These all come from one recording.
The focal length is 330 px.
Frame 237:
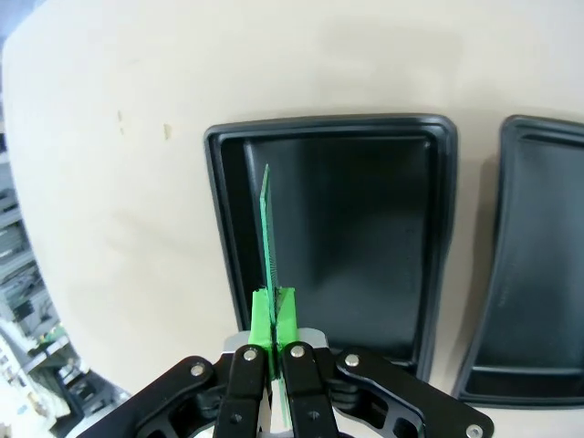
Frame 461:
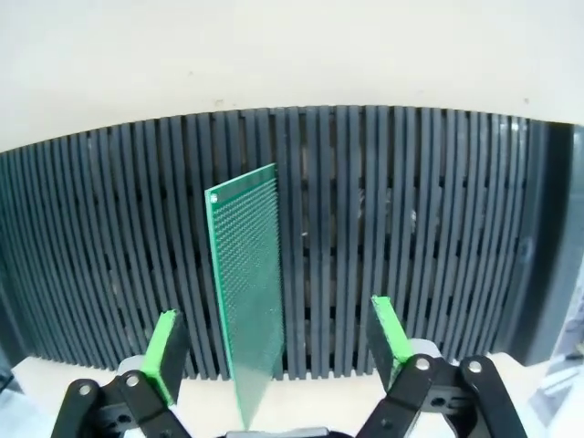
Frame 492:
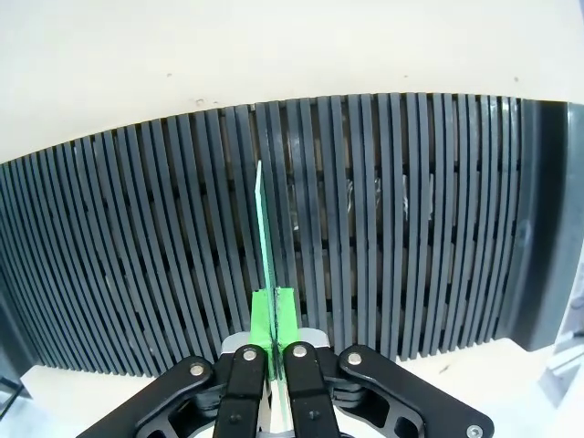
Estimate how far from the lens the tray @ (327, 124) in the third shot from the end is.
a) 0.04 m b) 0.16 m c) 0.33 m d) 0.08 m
b) 0.16 m
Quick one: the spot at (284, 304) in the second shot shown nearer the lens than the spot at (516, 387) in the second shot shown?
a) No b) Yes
b) Yes
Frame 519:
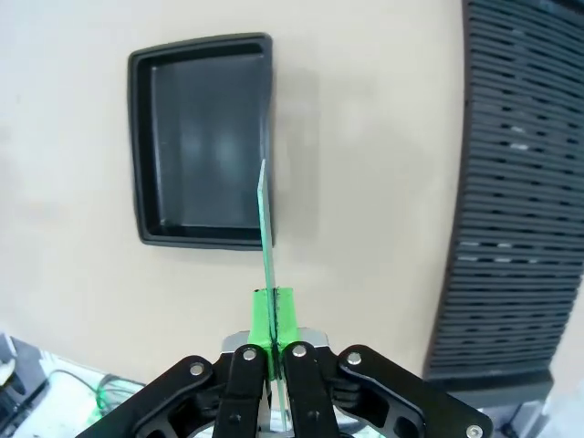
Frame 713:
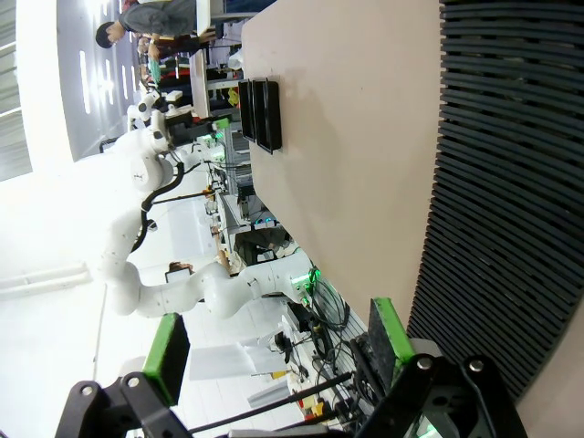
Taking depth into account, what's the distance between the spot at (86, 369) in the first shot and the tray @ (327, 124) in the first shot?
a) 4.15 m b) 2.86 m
b) 2.86 m
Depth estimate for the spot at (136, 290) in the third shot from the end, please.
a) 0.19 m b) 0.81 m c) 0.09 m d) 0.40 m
a) 0.19 m
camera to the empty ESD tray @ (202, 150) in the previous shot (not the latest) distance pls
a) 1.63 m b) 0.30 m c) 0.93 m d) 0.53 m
b) 0.30 m
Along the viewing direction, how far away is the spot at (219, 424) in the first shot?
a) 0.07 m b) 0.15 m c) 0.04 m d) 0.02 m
a) 0.07 m
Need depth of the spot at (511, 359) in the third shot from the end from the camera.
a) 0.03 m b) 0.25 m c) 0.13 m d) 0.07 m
b) 0.25 m
